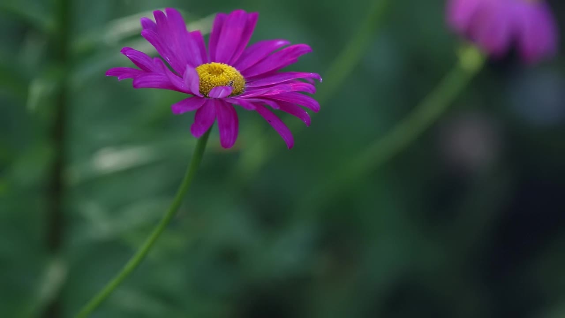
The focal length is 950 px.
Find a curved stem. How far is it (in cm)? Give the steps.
Pixel: (153, 234)
Edge pixels: (82, 317), (211, 129)
Size in pixels = √((211 - 82)² + (317 - 129)²) = 228 px
Real size ≈ 6.4 cm
Distance from the camera = focal length · real size / size in pixels = 950 · 6.4 / 228 = 26.7 cm
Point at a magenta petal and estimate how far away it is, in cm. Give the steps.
Pixel: (281, 78)
Edge pixels: (245, 84), (318, 74)
Size in pixels = √((318 - 245)² + (84 - 74)²) = 74 px
Real size ≈ 2.3 cm
Distance from the camera = focal length · real size / size in pixels = 950 · 2.3 / 74 = 29.5 cm
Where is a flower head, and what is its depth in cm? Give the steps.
Pixel: (221, 73)
Edge pixels: (125, 47), (318, 104)
Size in pixels = √((318 - 125)² + (104 - 47)²) = 201 px
Real size ≈ 6.2 cm
Distance from the camera = focal length · real size / size in pixels = 950 · 6.2 / 201 = 29.3 cm
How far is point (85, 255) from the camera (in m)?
0.440
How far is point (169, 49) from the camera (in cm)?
29.5
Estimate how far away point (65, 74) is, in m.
0.368
